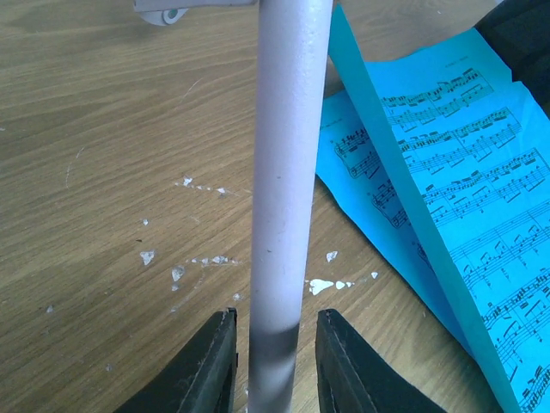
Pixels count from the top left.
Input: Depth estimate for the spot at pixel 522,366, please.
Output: 7.1 inches
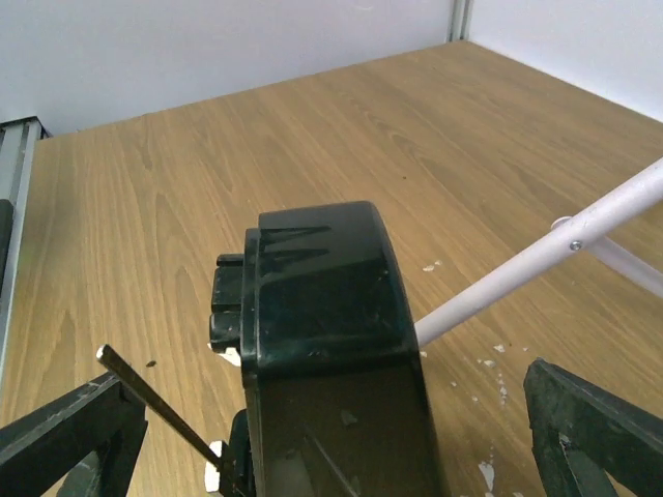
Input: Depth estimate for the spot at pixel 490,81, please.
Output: 23.2 inches
